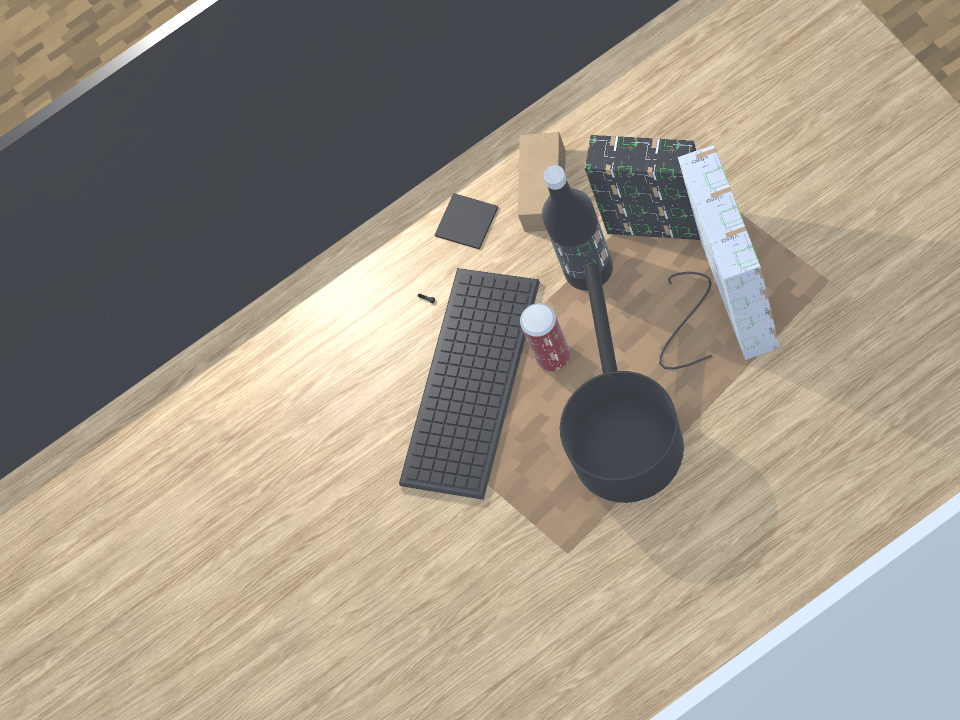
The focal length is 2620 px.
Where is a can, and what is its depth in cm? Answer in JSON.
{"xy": [545, 337], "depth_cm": 380.0}
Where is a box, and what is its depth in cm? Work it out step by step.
Pixel: (531, 175)
Opposite edges: (540, 230), (542, 133)
Apparent size = √((542 - 540)² + (230 - 133)²) = 97 px
Actual size ≈ 15.1 cm
Depth = focal length · actual size / apparent size = 2620 · 15.1 / 97 = 407.9 cm
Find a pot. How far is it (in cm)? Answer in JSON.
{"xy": [620, 422], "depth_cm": 384.9}
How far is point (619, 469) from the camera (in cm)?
381.9
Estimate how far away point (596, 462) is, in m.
3.830
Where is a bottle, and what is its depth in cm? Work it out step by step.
Pixel: (574, 230)
Opposite edges: (549, 235), (596, 218)
Apparent size = √((596 - 549)² + (235 - 218)²) = 50 px
Actual size ≈ 7.2 cm
Depth = focal length · actual size / apparent size = 2620 · 7.2 / 50 = 377.3 cm
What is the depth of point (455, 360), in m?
3.931
